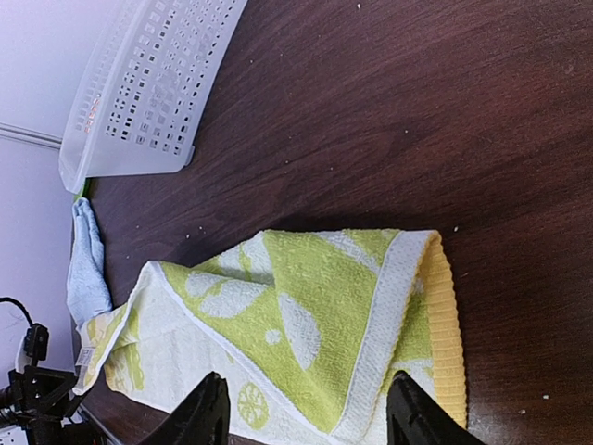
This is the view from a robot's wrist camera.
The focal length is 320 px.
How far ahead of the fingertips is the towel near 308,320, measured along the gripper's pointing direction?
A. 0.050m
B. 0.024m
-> A
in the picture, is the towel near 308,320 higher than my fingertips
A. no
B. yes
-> B
